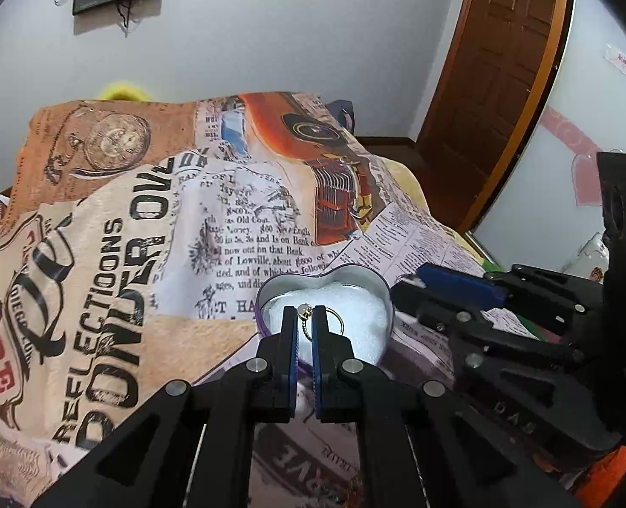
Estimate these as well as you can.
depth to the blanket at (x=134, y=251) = 19 cm.
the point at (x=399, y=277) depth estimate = 24 cm.
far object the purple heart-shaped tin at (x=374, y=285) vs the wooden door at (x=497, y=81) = The wooden door.
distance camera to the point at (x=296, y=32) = 97 cm.
